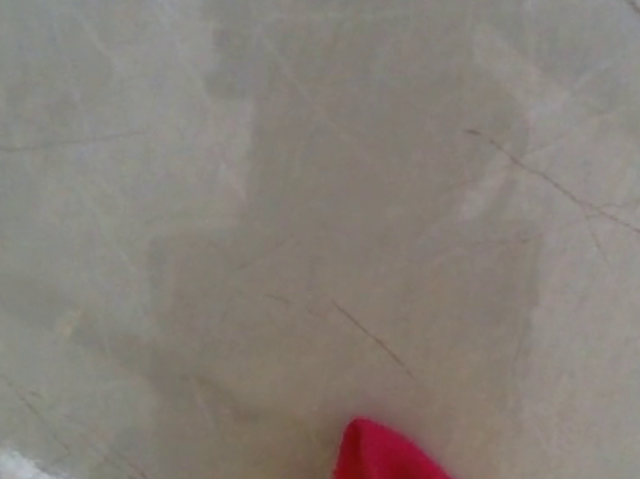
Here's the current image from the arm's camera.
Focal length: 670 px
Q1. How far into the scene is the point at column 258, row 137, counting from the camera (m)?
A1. About 0.079 m.

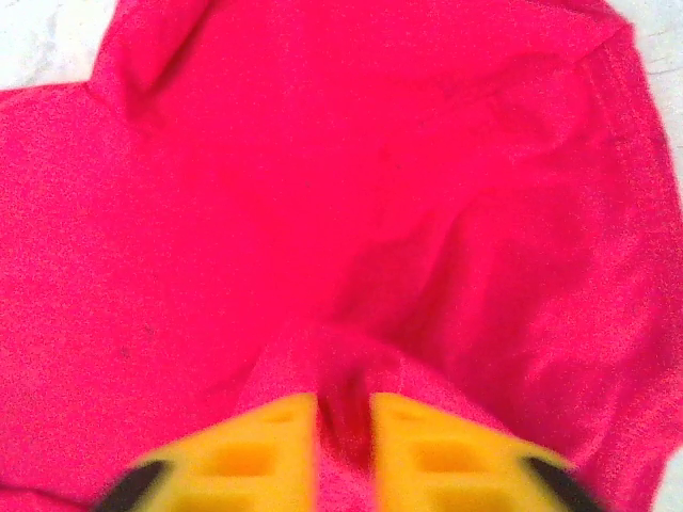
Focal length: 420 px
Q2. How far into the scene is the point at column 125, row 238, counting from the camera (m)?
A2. About 0.211 m.

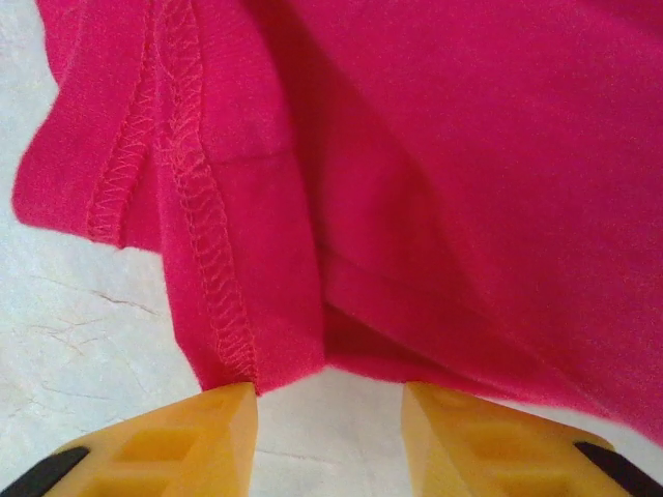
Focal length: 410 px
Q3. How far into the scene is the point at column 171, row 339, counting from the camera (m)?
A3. About 0.133 m.

